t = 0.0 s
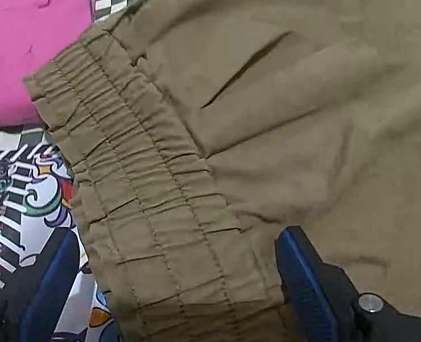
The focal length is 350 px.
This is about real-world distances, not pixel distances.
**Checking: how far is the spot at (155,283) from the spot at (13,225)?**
About 7.9 cm.

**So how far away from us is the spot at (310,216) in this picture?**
About 12.6 cm.

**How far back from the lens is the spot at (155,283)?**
About 10.8 cm.

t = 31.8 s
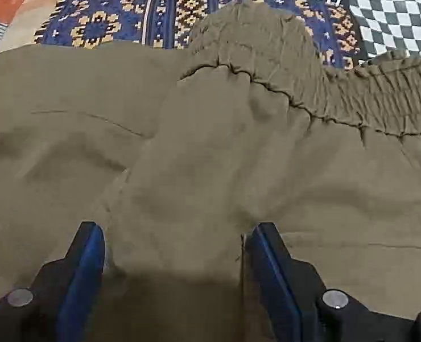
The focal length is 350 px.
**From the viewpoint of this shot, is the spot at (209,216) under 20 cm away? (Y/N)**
Y.

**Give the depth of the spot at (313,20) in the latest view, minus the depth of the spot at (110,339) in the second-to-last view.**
15.2 cm.

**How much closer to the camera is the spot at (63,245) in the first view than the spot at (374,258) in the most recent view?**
2.9 cm.

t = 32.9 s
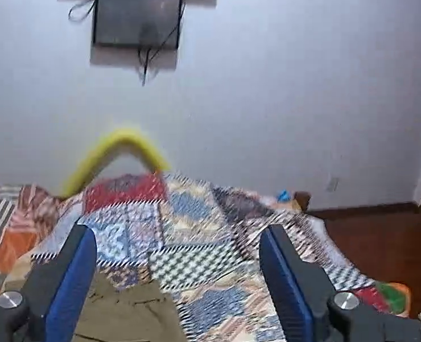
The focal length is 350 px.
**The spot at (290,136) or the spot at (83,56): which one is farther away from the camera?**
The spot at (290,136).

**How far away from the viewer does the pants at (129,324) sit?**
About 51.7 cm.

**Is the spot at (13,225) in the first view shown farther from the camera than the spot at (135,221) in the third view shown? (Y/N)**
N.

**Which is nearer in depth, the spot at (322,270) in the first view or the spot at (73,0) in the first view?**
The spot at (322,270) in the first view.

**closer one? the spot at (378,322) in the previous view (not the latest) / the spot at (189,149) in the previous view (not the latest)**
The spot at (378,322) in the previous view (not the latest).

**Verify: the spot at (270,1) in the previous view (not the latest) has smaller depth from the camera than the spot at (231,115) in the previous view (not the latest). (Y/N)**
N.

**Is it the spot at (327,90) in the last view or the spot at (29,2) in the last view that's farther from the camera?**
The spot at (327,90) in the last view.

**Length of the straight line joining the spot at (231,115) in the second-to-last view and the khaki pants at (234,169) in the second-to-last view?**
About 2.1 cm.

